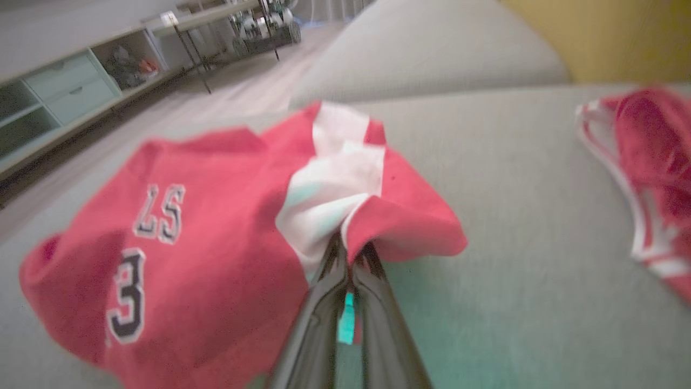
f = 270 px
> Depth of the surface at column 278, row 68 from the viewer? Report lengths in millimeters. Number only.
2085
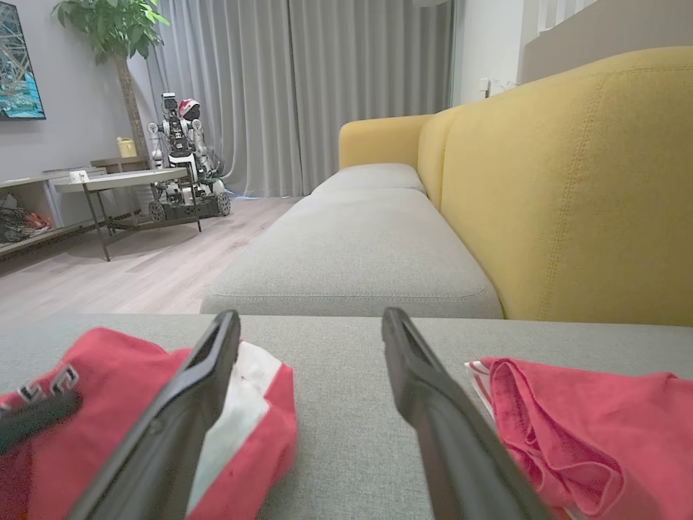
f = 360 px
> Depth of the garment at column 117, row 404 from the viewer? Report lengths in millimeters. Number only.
158
